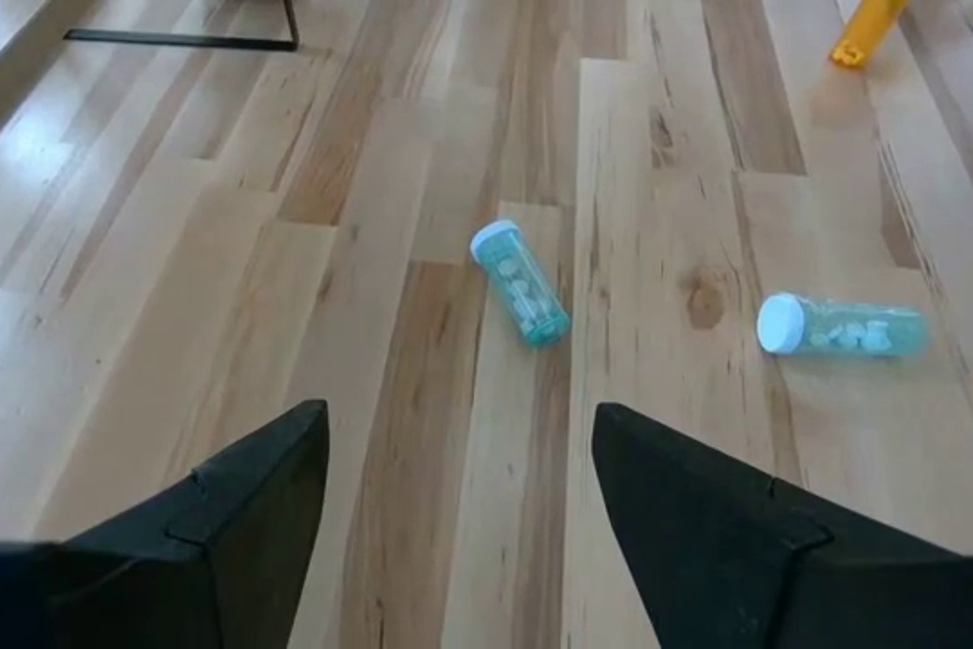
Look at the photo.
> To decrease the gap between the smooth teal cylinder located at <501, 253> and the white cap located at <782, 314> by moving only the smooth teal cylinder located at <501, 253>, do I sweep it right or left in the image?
Right.
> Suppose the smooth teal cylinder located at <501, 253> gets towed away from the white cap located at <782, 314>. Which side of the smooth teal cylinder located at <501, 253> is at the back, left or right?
Right.
